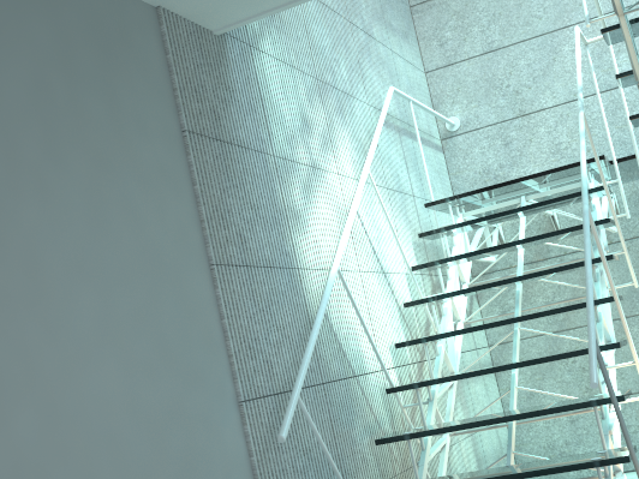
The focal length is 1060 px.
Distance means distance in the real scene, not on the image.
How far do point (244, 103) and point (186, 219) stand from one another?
723mm

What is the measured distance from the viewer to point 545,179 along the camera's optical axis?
502 centimetres

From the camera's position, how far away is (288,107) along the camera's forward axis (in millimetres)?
3984

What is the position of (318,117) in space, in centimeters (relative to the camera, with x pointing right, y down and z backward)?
(-1, -49, -429)

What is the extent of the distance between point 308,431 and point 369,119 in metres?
1.96

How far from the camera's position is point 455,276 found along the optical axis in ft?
15.9

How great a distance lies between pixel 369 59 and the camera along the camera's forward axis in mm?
5204

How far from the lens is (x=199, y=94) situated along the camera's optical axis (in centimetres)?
328

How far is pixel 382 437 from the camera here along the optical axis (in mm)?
3682

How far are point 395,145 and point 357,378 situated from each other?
1.66m

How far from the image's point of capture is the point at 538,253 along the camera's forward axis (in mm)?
5984

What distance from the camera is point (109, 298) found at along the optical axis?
99.4 inches

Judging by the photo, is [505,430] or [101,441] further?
[505,430]

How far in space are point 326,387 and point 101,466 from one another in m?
1.41

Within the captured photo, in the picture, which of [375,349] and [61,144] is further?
[375,349]

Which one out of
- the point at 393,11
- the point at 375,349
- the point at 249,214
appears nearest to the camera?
the point at 249,214

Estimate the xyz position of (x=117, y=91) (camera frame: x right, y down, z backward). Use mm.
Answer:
(-538, -392, -2818)

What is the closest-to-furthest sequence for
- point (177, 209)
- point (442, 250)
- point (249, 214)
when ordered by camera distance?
1. point (177, 209)
2. point (249, 214)
3. point (442, 250)

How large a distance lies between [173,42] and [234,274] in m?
0.72

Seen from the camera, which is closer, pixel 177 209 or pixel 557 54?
pixel 177 209

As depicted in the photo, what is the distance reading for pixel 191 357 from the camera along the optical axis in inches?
111

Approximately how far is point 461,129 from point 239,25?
9.50 feet

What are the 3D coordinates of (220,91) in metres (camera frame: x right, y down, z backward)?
(-0.32, -0.47, -3.43)
